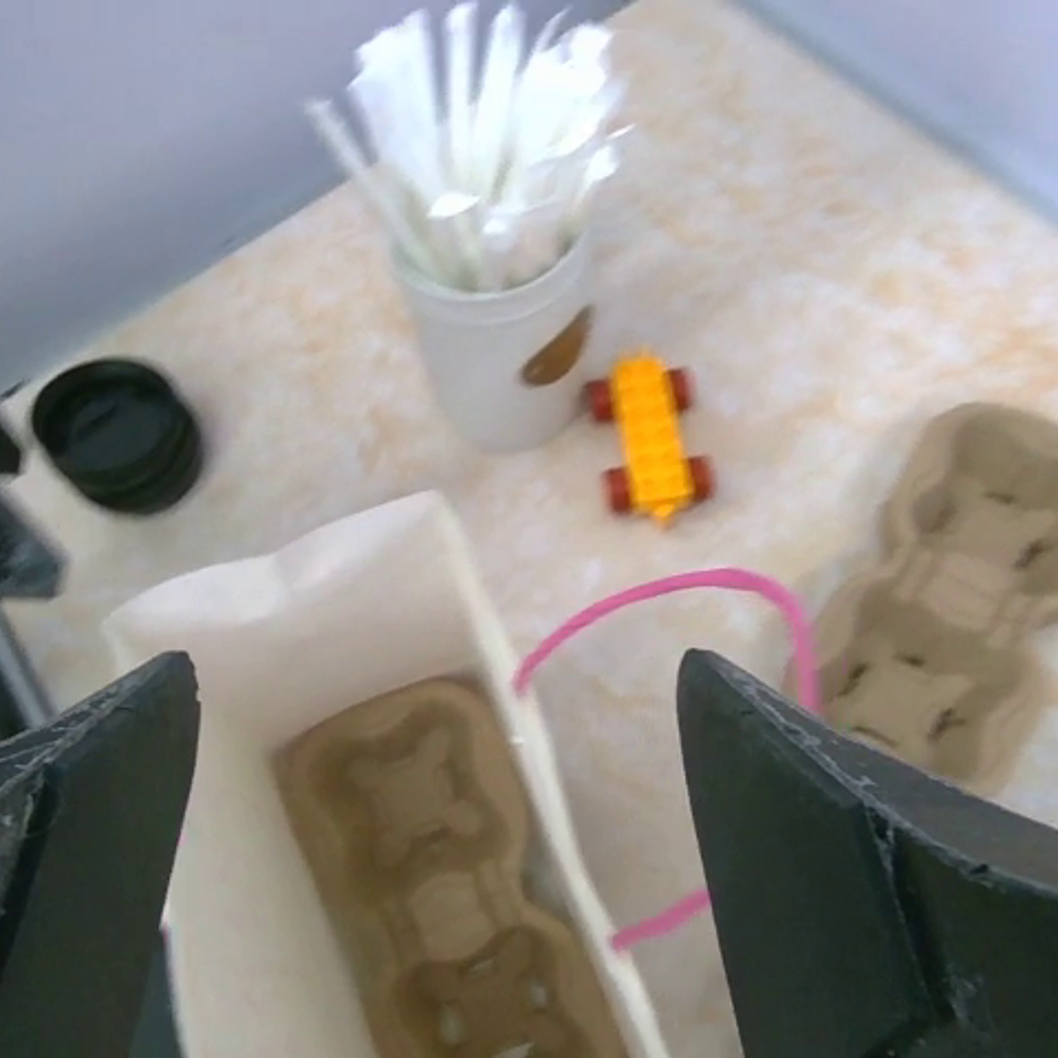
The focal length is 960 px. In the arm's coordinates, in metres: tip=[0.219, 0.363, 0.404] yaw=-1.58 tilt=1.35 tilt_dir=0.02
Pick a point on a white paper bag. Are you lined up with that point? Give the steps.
White paper bag: at (309, 627)
Spot straight below the gripper: (533, 906)
Gap right in the image ~ -0.070 m
Gap up in the image ~ 0.076 m
Image right, in the arm's axes = (cos(yaw), sin(yaw)) = (cos(-1.58), sin(-1.58)) = (-0.009, -1.000)
Image up, in the arm's axes = (-sin(yaw), cos(yaw)) = (1.000, -0.009)
Move = gap right * image right + gap up * image up = -0.070 * (-0.009, -1.000) + 0.076 * (1.000, -0.009) = (0.077, 0.069) m
Target = tip + move = (0.219, 0.363) + (0.077, 0.069) = (0.296, 0.432) m
Distance to move = sqrt(0.077**2 + 0.069**2) = 0.103 m
Lined up (within 0.02 m)? 0.103 >= 0.02, so no
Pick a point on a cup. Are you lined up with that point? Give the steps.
Cup: at (499, 340)
Spot straight below the gripper: (533, 906)
Gap right in the image ~ -0.006 m
Gap up in the image ~ 0.274 m
Image right, in the arm's axes = (cos(yaw), sin(yaw)) = (cos(-1.58), sin(-1.58)) = (-0.009, -1.000)
Image up, in the arm's axes = (-sin(yaw), cos(yaw)) = (1.000, -0.009)
Move = gap right * image right + gap up * image up = -0.006 * (-0.009, -1.000) + 0.274 * (1.000, -0.009) = (0.274, 0.004) m
Target = tip + move = (0.219, 0.363) + (0.274, 0.004) = (0.493, 0.367) m
Distance to move = sqrt(0.274**2 + 0.004**2) = 0.274 m
Lined up (within 0.02 m)? 0.274 >= 0.02, so no
